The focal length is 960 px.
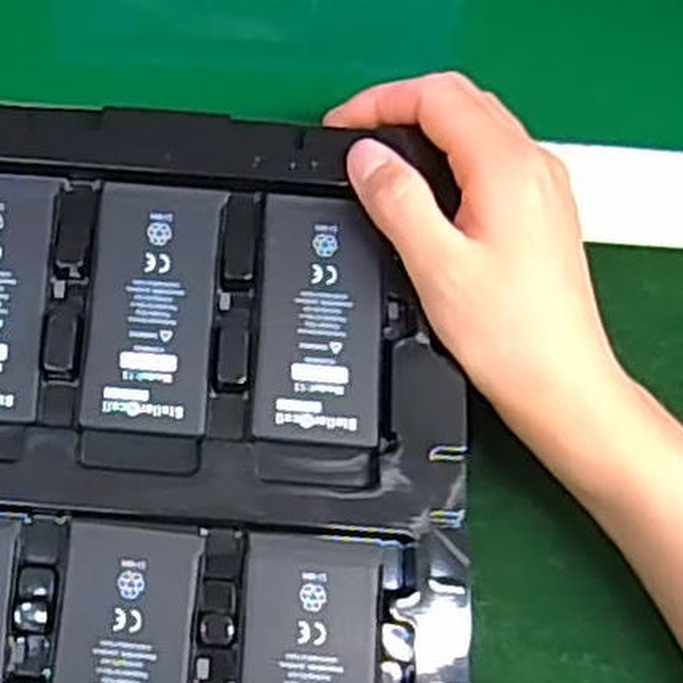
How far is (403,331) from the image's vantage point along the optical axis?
342mm

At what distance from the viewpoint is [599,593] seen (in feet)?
1.213

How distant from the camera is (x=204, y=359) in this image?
32.8cm

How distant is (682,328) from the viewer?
1.327ft

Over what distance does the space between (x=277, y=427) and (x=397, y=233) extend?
7.6 centimetres

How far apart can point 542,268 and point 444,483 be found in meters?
0.077

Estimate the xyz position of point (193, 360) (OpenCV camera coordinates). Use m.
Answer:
(-0.051, 0.007, 0.327)

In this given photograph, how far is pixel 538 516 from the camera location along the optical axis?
37.4 cm

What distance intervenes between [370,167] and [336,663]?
6.46 inches

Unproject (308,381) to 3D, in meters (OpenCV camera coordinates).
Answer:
(-0.012, 0.014, 0.332)

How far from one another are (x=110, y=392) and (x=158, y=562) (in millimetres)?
59

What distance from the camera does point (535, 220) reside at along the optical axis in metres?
0.326

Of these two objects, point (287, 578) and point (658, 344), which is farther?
point (658, 344)

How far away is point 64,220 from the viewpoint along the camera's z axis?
0.330 m

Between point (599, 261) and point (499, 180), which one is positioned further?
point (599, 261)

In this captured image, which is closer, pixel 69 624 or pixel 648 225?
pixel 69 624

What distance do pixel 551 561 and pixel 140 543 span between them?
0.154m

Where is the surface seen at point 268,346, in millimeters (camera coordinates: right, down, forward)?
(-26, 2, 332)

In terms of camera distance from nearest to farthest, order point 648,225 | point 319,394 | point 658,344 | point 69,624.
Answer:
point 69,624, point 319,394, point 658,344, point 648,225

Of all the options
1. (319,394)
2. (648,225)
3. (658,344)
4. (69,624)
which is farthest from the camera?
(648,225)

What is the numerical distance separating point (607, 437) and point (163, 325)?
0.494 feet

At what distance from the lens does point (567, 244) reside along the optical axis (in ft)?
1.111

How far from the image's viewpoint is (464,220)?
0.333m
